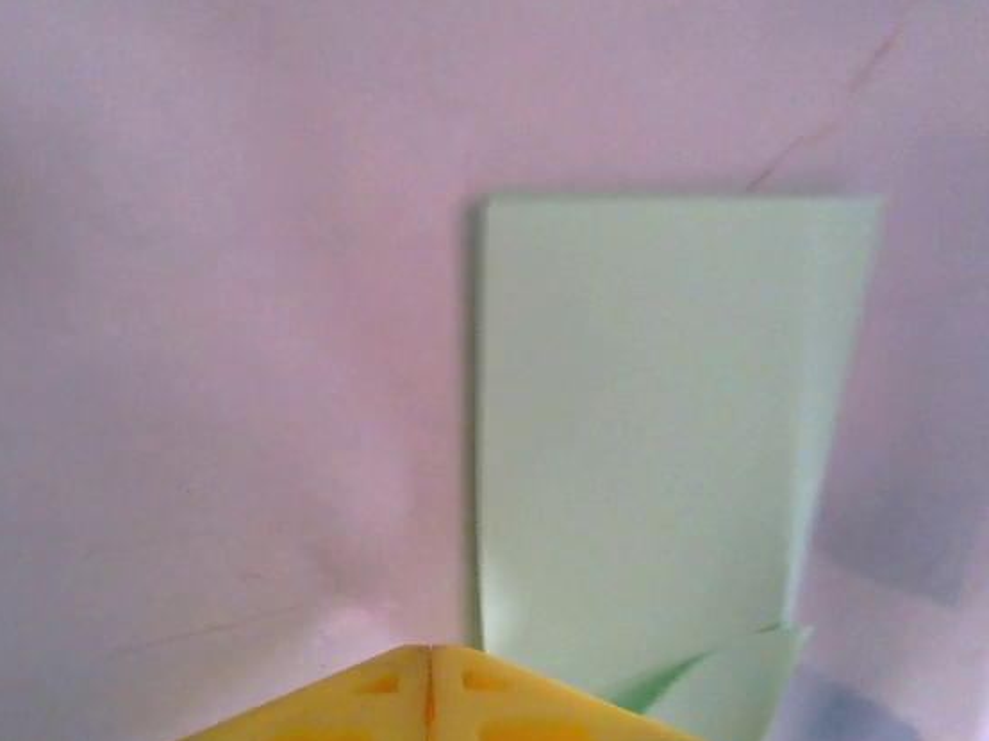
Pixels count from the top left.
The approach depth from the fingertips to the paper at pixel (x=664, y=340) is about 5 cm.
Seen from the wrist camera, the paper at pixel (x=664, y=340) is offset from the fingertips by 4 cm right.
